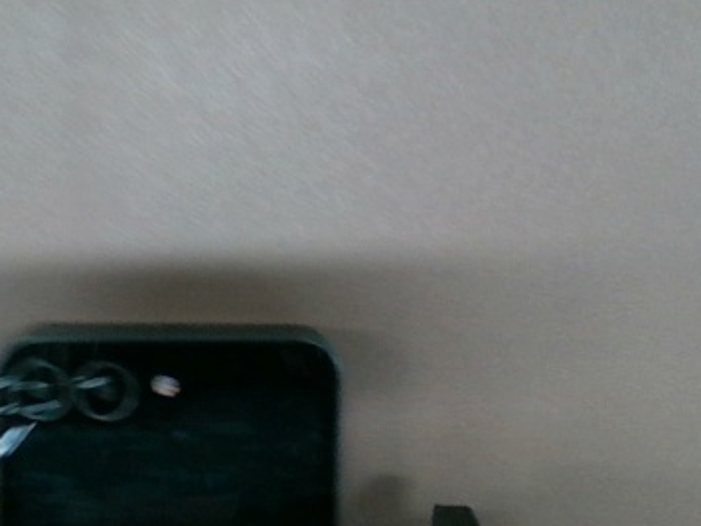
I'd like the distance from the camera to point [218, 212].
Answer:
I'd estimate 6.6 inches.
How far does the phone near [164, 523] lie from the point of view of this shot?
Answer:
5.7 inches, roughly.
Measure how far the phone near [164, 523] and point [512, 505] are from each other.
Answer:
roughly 3.3 inches
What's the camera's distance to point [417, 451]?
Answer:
Its depth is about 7.1 inches.
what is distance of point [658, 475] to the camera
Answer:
7.6 inches.
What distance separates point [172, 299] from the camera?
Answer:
6.6 inches.
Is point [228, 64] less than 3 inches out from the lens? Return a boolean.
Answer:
False
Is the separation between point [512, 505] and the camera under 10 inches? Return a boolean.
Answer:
True
